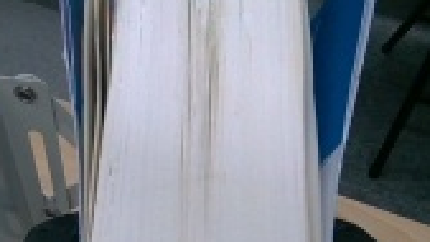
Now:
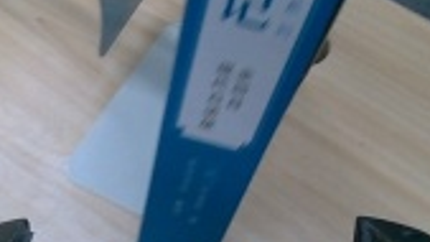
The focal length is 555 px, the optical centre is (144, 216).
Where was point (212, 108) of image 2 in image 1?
out of view
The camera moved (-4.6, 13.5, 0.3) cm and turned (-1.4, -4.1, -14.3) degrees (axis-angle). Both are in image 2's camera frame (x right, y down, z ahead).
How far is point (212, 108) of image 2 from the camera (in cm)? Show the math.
Match in image 1: out of view, so can't triangulate
Estimated depth ≈ 13.4 cm
